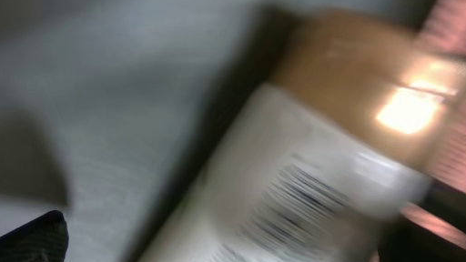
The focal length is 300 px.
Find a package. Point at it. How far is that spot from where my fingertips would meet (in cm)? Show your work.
Where the fingertips would meet: at (215, 228), depth: about 9.5 cm
Package: at (311, 176), depth: about 7.4 cm
Ahead = object depth - fingertip depth = 7.4 - 9.5 = -2.1 cm
Right of the fingertips: about 2.4 cm
Down from the fingertips: about -2.1 cm
Distance = sqrt(ahead^2 + right^2 + down^2) = sqrt((-2.1)^2 + 2.4^2 + (-2.1)^2) = 3.8 cm
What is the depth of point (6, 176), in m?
0.094
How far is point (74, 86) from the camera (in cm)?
8.9
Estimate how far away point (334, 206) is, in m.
0.075
